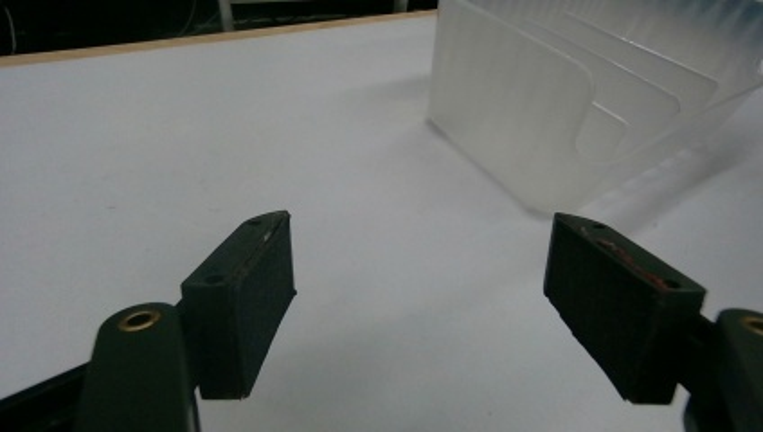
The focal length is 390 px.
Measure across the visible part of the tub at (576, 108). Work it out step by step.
Physical span ~ 20.3 cm
Edges: (429, 107), (735, 107)
Span in pixels = 735 - 429 = 306 px
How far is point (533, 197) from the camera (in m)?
0.234
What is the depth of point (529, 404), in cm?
16.2
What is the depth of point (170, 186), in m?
0.223
